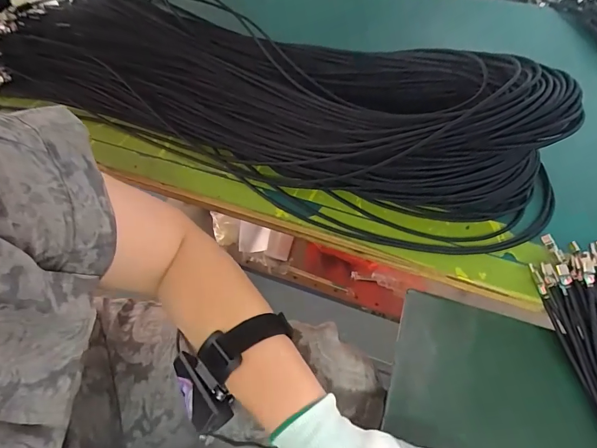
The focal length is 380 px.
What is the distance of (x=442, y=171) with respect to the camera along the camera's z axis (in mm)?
380

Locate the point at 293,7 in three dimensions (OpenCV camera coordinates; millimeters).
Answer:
(-14, -581, 1016)

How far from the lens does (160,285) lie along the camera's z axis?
34.2 cm

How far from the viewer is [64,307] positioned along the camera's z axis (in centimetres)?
24.2

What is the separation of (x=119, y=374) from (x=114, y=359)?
0.022m

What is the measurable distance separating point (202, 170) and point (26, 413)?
303 mm

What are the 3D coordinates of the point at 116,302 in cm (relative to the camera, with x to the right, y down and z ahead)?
(-24.8, 10.7, 50.6)

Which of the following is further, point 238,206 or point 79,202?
point 238,206

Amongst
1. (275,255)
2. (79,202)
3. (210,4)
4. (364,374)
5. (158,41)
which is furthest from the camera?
(275,255)

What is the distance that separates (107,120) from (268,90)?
0.759ft

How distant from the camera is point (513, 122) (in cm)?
35.2

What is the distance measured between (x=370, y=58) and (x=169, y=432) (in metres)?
0.494

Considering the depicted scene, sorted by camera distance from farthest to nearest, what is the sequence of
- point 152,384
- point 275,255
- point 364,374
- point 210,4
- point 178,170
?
1. point 275,255
2. point 210,4
3. point 178,170
4. point 152,384
5. point 364,374

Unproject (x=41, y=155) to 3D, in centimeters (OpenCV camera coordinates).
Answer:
(-16.0, -4.3, 23.1)

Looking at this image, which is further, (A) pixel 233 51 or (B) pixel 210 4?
(B) pixel 210 4

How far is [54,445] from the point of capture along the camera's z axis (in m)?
0.254

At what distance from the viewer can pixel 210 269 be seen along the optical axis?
34.8 centimetres

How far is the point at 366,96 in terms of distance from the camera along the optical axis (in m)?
0.480

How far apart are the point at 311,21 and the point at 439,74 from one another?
27.97 inches

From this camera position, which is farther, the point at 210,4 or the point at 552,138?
the point at 210,4

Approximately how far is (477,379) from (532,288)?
11.0cm

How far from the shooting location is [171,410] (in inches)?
14.98

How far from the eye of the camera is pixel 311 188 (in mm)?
434
